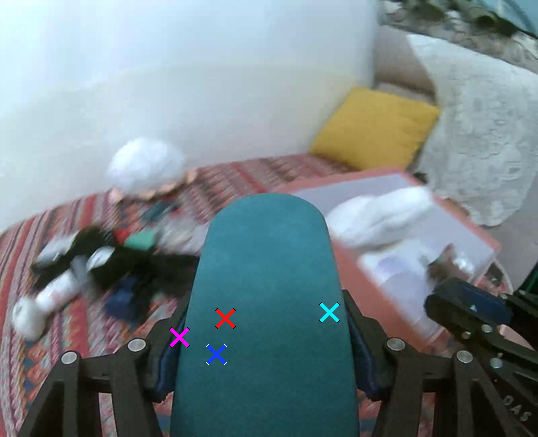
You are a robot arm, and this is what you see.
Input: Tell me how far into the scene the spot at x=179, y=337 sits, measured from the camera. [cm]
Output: 6.9
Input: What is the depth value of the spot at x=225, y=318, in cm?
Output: 7.1
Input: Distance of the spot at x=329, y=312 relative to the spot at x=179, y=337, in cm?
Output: 6.0
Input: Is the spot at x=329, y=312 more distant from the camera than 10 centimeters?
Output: No
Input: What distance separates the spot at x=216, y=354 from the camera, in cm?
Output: 6.2
